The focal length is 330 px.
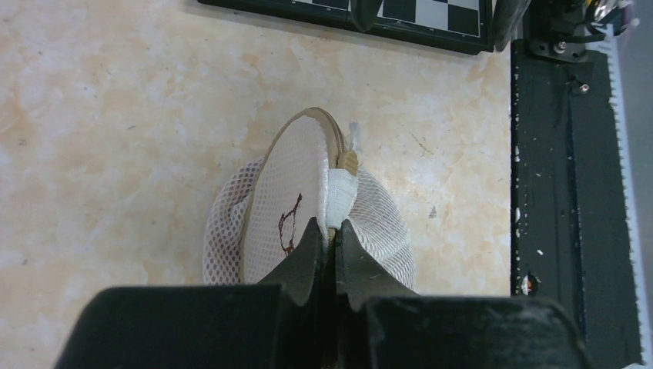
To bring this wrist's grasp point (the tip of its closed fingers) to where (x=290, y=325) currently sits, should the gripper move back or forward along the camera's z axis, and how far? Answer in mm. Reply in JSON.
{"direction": "back", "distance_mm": 109}

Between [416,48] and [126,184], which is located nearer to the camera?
[126,184]

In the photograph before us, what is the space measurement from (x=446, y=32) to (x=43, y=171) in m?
0.394

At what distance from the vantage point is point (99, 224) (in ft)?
0.873

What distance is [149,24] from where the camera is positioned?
322mm

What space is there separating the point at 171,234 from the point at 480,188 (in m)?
0.284

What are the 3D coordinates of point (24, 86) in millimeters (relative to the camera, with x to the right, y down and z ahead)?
(-270, -86, 289)

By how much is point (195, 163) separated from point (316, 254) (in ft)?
0.738

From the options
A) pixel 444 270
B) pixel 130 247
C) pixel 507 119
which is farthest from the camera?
pixel 507 119

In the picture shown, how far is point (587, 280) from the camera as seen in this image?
12.01 inches

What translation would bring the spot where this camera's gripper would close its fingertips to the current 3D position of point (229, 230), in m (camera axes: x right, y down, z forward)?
(-0.077, 0.015, 0.103)

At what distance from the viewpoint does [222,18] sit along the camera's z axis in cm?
33.6

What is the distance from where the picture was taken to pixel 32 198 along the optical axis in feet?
0.868

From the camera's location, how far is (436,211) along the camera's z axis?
310 millimetres

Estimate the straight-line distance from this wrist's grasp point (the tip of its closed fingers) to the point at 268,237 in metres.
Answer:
0.064

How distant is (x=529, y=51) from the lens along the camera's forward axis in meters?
0.374

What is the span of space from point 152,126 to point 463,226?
0.298 metres

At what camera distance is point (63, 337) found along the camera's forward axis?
24.2 centimetres

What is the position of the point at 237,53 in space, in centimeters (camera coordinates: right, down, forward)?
(-9.3, -12.9, 32.7)

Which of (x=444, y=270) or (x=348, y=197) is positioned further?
(x=444, y=270)

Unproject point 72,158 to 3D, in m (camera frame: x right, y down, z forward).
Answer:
(-0.218, -0.022, 0.277)

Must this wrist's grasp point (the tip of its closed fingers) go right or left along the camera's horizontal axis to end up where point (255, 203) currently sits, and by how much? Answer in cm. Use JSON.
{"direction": "left", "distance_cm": 5.4}

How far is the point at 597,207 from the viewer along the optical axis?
0.328 metres

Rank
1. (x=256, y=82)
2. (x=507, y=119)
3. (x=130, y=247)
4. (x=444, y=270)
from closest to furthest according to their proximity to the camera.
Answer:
(x=130, y=247) → (x=444, y=270) → (x=256, y=82) → (x=507, y=119)

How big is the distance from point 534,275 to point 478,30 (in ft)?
0.836

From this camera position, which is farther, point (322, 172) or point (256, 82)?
point (256, 82)

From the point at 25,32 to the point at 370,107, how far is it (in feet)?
1.071
